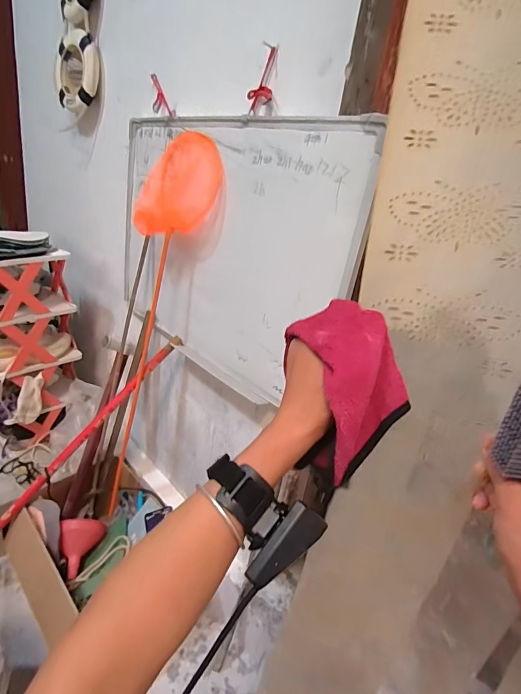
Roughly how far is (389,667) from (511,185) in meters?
0.85

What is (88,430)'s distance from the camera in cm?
89.7

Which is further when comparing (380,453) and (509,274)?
(380,453)

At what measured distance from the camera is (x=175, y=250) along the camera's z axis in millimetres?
904

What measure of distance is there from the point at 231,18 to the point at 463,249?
66.4cm

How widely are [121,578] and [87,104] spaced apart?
123.0 centimetres

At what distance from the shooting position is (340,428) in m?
0.30

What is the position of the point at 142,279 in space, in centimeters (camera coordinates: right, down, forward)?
(-31.1, -17.5, 98.5)

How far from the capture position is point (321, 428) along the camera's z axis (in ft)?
1.04

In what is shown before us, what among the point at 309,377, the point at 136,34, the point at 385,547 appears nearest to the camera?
the point at 309,377

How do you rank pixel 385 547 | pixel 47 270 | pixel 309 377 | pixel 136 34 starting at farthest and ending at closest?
1. pixel 47 270
2. pixel 136 34
3. pixel 385 547
4. pixel 309 377

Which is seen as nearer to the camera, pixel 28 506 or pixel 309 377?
pixel 309 377

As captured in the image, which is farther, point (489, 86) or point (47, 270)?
point (47, 270)

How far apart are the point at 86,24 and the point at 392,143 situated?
1.08 metres

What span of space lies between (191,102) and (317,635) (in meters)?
1.13

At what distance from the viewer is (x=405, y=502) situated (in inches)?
31.71

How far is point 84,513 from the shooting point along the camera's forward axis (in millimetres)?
1039

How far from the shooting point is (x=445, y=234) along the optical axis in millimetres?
344

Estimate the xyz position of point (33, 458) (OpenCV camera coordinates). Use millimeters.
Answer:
(-729, 358, 1162)

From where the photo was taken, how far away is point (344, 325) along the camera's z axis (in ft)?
1.05

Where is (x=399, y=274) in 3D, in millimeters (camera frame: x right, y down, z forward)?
(119, -62, 351)

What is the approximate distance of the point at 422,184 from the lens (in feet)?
1.13

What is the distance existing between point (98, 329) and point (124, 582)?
1202 mm
